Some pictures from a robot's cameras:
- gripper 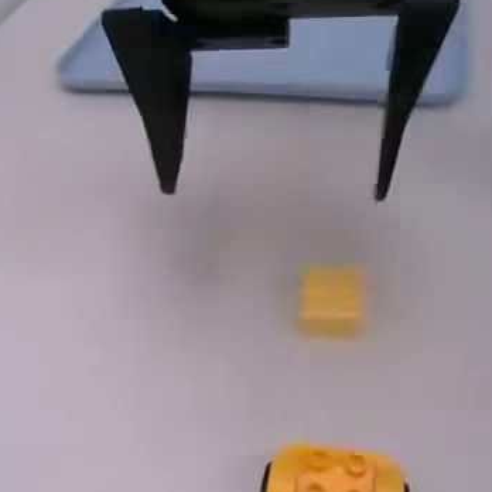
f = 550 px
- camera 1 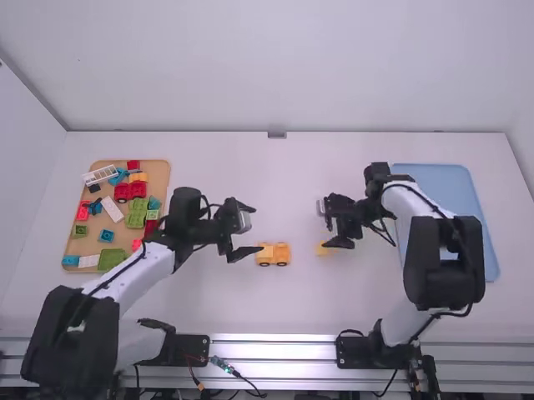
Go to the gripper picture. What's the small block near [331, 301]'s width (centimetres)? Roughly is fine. Around 4 centimeters across.
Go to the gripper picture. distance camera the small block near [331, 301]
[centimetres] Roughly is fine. 30 centimeters, roughly.
